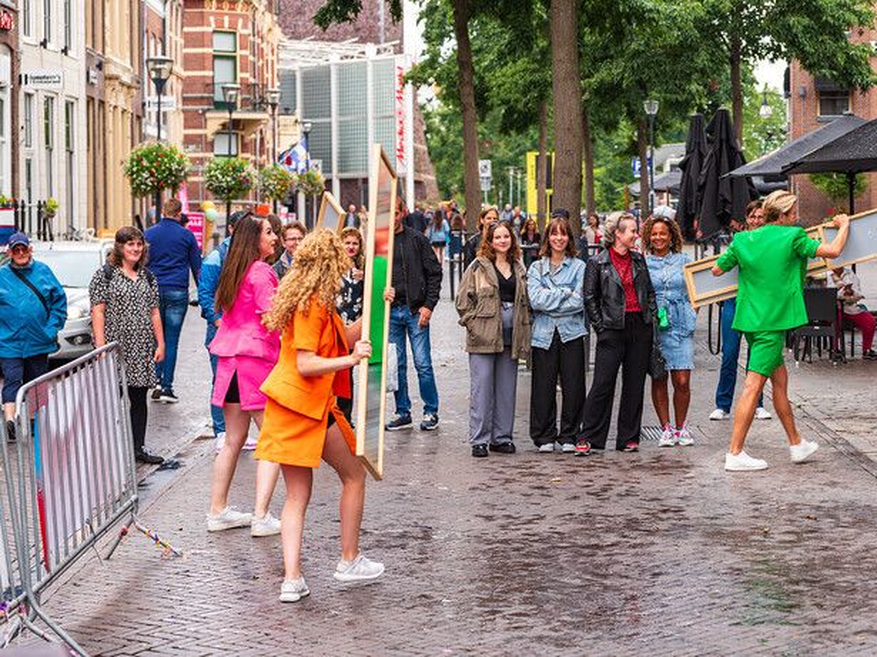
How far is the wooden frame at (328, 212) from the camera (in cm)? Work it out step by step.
Endpoints: (327, 191), (318, 229)
Physical size ≈ 22.0 cm
Size in pixels = √((327 - 318)² + (229 - 191)²) = 39 px
Focal length ≈ 1770 px
Depth = focal length × physical size / size in pixels = 1770 × 22.0 / 39 = 998.5 cm
